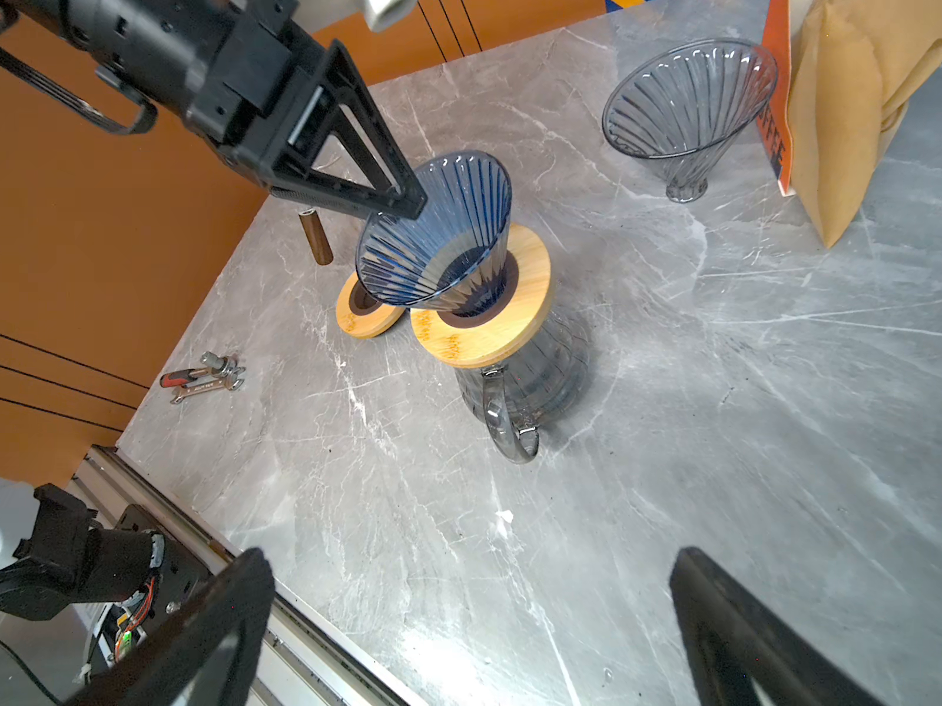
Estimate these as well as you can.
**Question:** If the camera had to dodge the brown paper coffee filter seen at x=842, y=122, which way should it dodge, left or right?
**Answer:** left

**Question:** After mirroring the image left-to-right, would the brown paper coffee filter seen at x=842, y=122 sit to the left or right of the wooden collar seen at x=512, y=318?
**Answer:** left

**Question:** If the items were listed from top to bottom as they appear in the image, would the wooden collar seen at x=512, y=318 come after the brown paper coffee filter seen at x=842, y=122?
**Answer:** yes

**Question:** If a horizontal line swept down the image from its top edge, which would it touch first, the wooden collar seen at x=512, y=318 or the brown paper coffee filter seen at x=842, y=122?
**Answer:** the brown paper coffee filter

